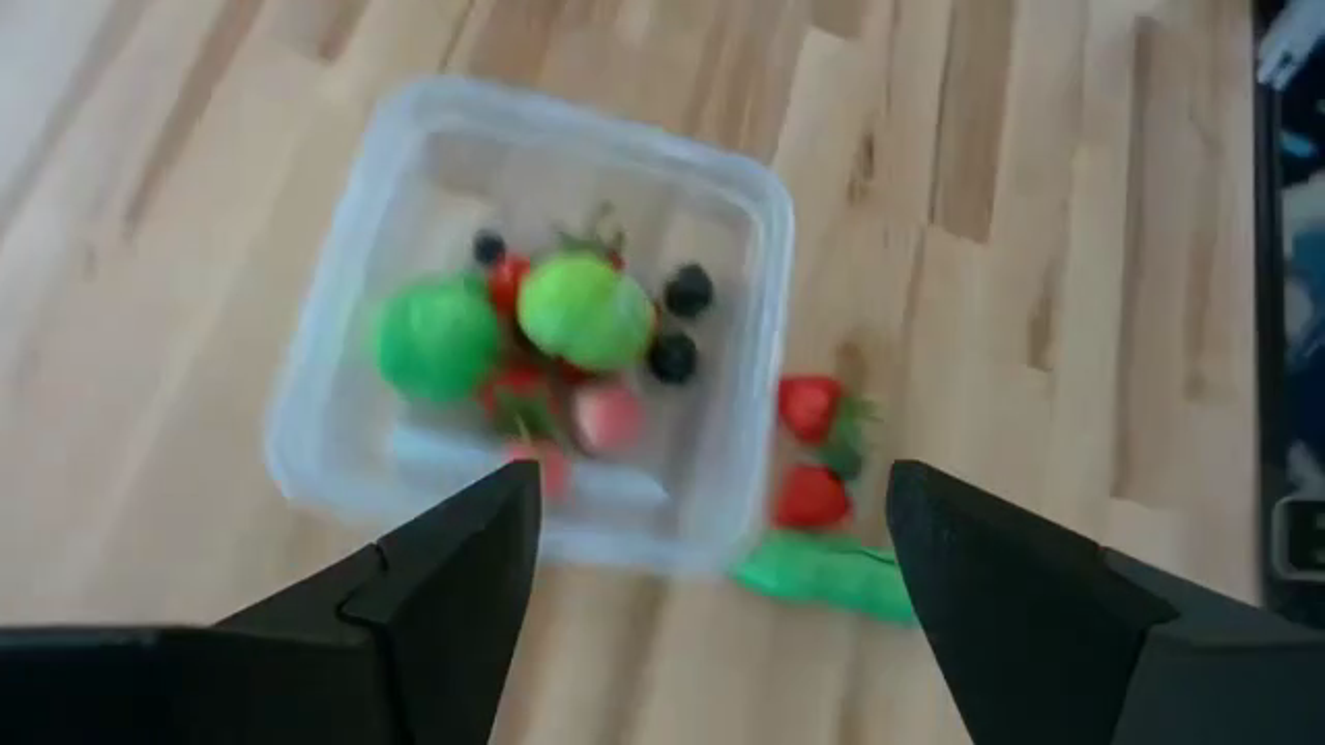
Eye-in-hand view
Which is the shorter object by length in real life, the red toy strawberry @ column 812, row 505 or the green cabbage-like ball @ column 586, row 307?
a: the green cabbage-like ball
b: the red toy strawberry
b
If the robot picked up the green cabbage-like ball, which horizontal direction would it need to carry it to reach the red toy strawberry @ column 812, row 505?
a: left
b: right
b
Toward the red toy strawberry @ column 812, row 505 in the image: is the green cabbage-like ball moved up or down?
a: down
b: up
a
